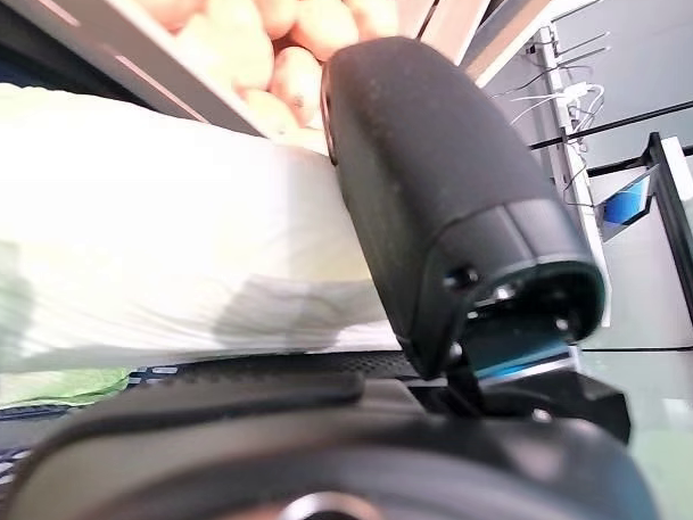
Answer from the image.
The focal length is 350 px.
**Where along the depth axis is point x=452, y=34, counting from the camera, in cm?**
About 35.3 cm

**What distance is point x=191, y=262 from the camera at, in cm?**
About 10.0 cm

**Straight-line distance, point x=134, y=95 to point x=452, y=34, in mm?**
About 307 mm

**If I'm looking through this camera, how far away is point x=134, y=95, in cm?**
About 26.4 cm

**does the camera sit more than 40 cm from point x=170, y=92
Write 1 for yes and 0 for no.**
0

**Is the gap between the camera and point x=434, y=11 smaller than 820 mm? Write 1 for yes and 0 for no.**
1

